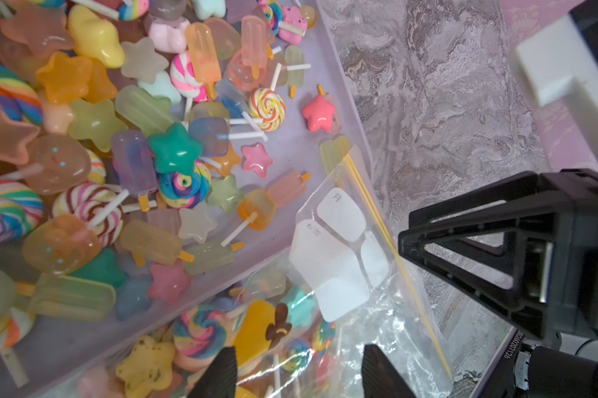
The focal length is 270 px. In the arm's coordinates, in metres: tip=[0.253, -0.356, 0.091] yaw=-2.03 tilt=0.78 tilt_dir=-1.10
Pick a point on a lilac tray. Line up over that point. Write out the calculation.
Lilac tray: at (64, 345)
Where the gripper would land: (237, 312)
Offset right in the picture ≈ -0.079 m
Offset up in the picture ≈ -0.003 m
Picture right, in the arm's axes = (cos(yaw), sin(yaw)) = (cos(-2.03), sin(-2.03)) = (-0.443, -0.896)
Picture up, in the arm's axes = (-sin(yaw), cos(yaw)) = (0.896, -0.443)
Move = offset right × picture right + offset up × picture up = -0.079 × (-0.443, -0.896) + (-0.003) × (0.896, -0.443) = (0.032, 0.072) m
Target = tip + move = (0.253, -0.356) + (0.032, 0.072) = (0.285, -0.284) m
Length of the move = √(0.032² + 0.072²) = 0.079 m
Lined up already (within 0.02 m)? 0.079 ≥ 0.02, so no
